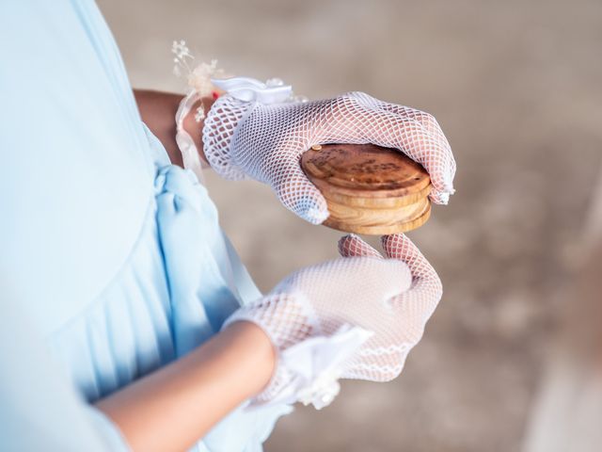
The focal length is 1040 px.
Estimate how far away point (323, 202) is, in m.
0.51
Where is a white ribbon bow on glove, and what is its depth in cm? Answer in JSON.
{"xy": [255, 89], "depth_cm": 58.3}
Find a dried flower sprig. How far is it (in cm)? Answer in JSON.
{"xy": [196, 74], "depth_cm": 60.9}
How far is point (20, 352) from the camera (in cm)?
35.9
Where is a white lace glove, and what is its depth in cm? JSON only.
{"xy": [308, 126], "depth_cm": 54.3}
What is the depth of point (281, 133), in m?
0.54
